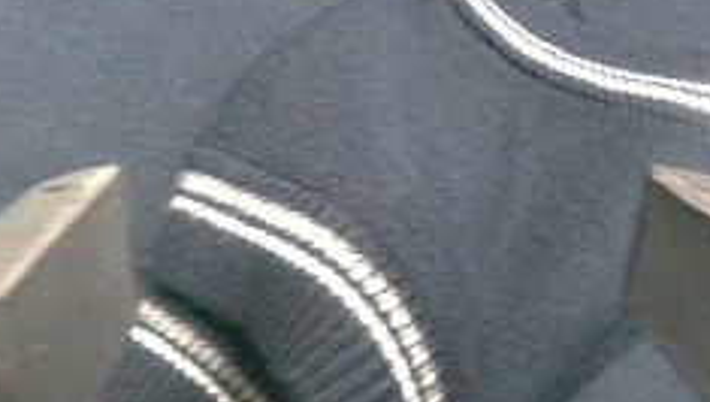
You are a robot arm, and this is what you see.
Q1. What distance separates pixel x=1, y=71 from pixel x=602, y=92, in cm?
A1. 14.8 cm

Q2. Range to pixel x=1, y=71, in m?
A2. 0.155 m

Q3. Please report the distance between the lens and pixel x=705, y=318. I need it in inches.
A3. 3.5 in

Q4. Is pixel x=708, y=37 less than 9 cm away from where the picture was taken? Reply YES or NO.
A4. NO

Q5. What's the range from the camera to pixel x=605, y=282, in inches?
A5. 5.4 in

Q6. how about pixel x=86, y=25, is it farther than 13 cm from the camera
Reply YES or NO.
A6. YES

